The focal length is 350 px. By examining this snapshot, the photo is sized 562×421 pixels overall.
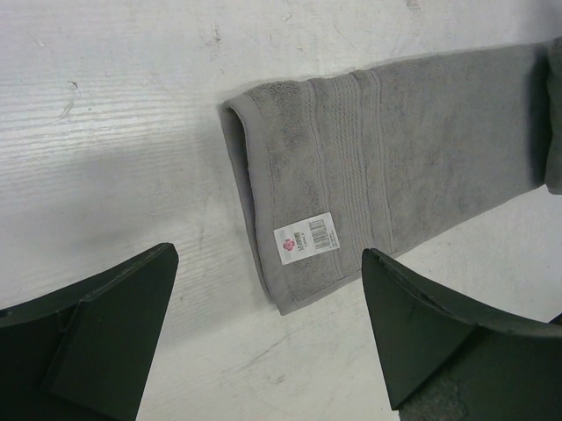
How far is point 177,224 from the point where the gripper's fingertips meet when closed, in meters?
0.111

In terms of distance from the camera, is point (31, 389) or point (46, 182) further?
point (46, 182)

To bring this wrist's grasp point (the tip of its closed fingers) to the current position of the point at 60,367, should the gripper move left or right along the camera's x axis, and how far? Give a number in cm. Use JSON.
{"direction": "left", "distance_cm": 4.2}

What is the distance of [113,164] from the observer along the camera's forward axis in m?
0.215

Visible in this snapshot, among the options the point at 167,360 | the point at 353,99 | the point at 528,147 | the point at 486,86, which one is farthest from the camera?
the point at 528,147

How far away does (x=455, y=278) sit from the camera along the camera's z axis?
0.395 metres

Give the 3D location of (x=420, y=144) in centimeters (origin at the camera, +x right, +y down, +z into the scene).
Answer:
(13.7, -6.8, 33.5)

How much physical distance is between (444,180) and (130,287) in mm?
337

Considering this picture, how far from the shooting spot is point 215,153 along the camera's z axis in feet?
0.800

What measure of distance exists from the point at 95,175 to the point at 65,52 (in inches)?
2.81

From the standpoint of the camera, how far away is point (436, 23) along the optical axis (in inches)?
12.86

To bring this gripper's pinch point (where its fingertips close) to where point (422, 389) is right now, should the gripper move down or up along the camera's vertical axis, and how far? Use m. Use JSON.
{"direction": "down", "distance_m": 0.027}

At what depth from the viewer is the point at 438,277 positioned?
0.382 metres

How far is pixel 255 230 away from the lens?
266 millimetres

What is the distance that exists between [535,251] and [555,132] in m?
0.163

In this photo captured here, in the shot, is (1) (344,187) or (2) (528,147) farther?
(2) (528,147)

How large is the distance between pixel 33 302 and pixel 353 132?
261 mm

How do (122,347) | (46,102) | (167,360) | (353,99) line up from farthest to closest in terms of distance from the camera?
(353,99) → (167,360) → (46,102) → (122,347)

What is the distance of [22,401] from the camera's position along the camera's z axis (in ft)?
0.216

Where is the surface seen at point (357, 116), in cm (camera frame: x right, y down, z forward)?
(6.7, -8.4, 29.4)

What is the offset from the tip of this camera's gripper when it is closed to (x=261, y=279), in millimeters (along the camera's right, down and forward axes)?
(-9, 34, 126)

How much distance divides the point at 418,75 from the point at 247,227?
213 mm

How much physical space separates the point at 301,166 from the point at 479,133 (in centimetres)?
22.8

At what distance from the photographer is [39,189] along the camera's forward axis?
0.651 ft

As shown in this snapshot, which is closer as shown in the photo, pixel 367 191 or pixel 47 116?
pixel 47 116

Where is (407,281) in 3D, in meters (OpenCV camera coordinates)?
(0.038, 0.020, 0.101)

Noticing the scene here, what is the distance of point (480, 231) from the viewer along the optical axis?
1.333 feet
